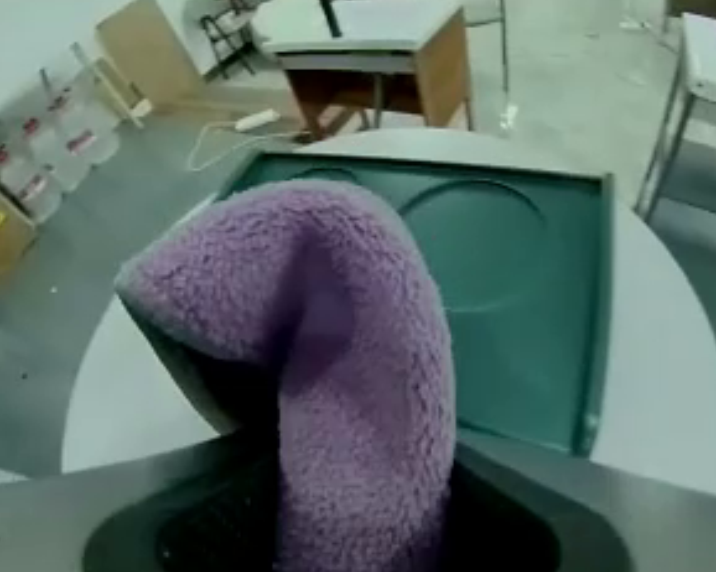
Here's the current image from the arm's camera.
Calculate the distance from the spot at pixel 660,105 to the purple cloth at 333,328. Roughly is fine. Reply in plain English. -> ~91 inches
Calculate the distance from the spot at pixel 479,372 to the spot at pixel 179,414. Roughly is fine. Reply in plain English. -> ~9 inches
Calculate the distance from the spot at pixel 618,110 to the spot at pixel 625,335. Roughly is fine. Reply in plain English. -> ~80 inches
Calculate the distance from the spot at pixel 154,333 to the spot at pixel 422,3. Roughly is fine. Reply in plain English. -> ~53 inches
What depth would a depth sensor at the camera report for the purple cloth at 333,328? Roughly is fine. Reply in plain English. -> Approximately 3 inches.
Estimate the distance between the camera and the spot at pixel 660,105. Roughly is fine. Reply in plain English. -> 59 inches.
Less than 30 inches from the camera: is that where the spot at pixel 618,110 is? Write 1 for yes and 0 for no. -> 0
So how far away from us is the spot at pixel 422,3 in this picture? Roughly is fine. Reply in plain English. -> The depth is 40 inches.
